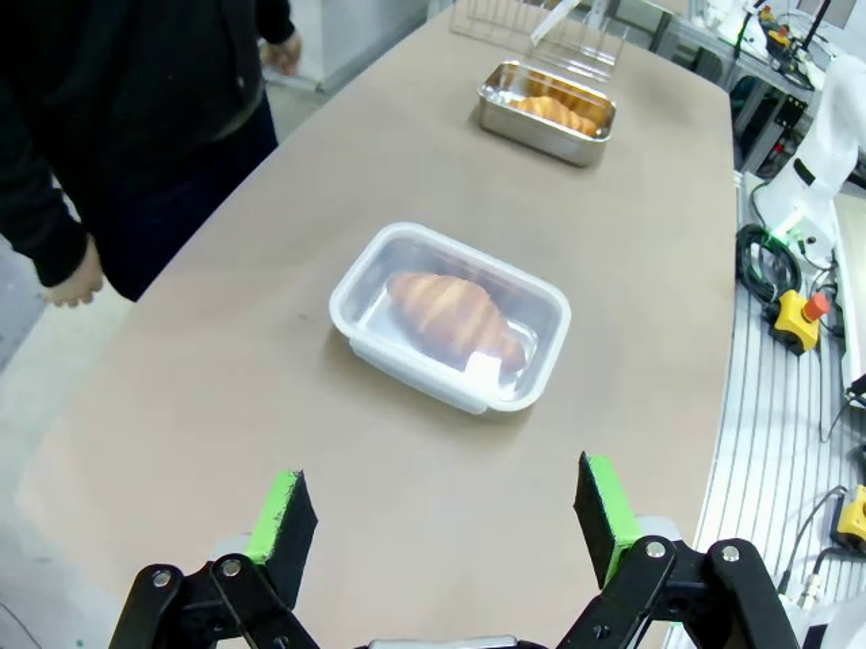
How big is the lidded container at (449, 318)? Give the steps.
Actual span ≈ 20.4 cm
Edge pixels: (348, 272), (551, 368)
Span in pixels = √((551 - 348)² + (368 - 272)²) = 225 px
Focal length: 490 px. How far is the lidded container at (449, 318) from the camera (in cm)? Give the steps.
Distance = focal length × actual span / span in pixels = 490 × 20.4 / 225 = 44.4 cm
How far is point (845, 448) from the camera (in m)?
0.610
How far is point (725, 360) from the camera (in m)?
0.511
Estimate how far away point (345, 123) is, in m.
0.606
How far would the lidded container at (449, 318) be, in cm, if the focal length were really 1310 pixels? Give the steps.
Distance = focal length × actual span / span in pixels = 1310 × 20.4 / 225 = 118.8 cm
